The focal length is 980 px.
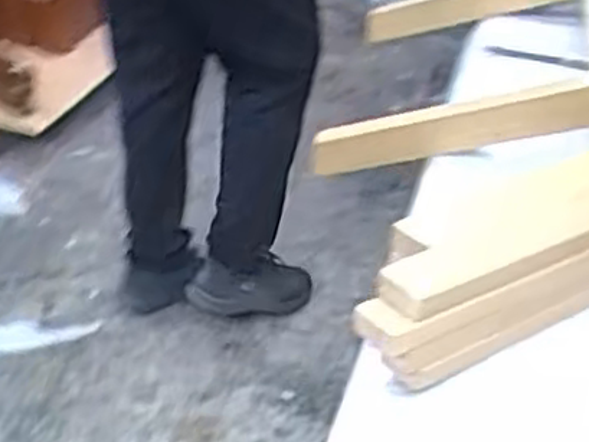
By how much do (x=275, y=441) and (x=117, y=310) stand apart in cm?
55.3

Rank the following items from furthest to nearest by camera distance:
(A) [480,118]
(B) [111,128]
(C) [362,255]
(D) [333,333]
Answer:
(B) [111,128], (C) [362,255], (D) [333,333], (A) [480,118]

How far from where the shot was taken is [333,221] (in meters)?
2.419

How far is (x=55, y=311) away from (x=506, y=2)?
1.201 metres

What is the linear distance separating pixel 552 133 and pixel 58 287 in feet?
4.590

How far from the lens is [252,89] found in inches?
74.43

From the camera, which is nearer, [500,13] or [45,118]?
[500,13]

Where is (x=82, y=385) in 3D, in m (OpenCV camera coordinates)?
(-0.408, 0.320, 1.928)

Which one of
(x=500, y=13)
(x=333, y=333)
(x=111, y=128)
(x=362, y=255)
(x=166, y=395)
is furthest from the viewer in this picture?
(x=111, y=128)

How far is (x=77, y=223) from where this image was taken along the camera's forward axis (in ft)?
7.673

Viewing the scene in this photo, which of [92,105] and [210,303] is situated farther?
[92,105]

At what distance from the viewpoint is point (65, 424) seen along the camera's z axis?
1.851 m

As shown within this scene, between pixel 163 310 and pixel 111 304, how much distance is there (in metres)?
0.147

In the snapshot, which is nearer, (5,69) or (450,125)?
(450,125)

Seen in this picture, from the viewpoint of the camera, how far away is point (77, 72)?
110.92 inches

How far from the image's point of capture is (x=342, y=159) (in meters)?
1.237

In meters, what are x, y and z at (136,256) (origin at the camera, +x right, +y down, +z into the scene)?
(-0.337, 0.079, 2.141)

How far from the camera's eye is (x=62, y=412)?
6.147 feet

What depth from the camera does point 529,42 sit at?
1712mm

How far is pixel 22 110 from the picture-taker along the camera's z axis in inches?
108.93

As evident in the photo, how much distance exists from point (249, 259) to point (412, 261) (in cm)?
133.6

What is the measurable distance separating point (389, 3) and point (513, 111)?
61.5 cm

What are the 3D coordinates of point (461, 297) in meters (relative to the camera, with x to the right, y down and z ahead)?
(0.140, 0.064, 0.809)
